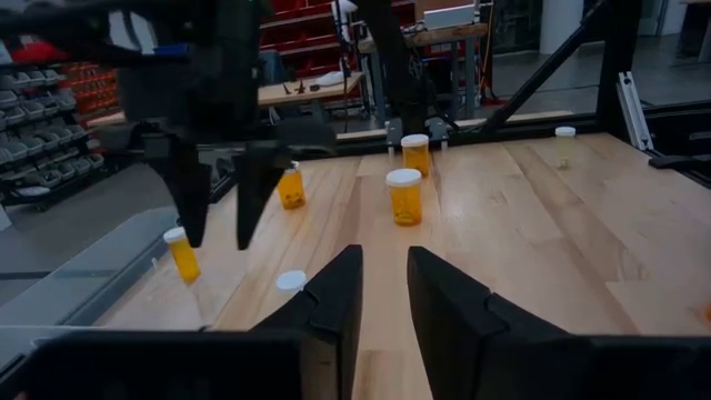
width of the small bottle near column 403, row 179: 4cm.
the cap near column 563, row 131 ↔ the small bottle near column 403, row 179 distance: 36cm.
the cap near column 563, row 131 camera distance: 63cm.
